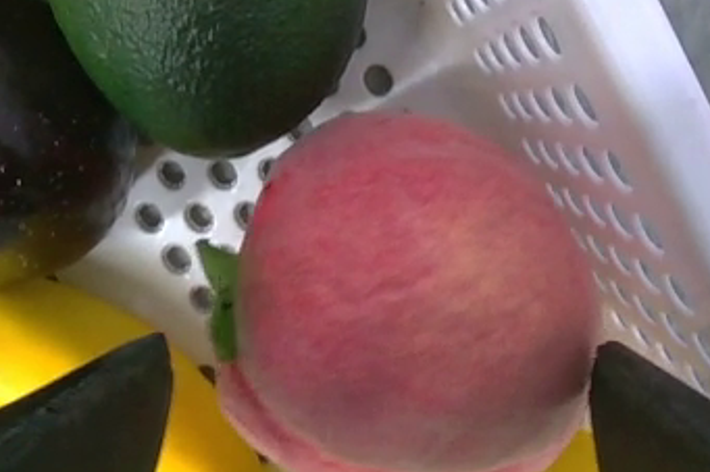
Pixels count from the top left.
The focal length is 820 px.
What's the distance between the gripper's fingertips and the peach at (409, 325) in centimetres? 2.7 cm.
Should the hand be moved left or right to match up with the basket at (519, 25)? Right.
If the hand keeps moving straight where it points, how far until the fingertips are level with the basket at (519, 25) in centimetres? 3.2 cm.
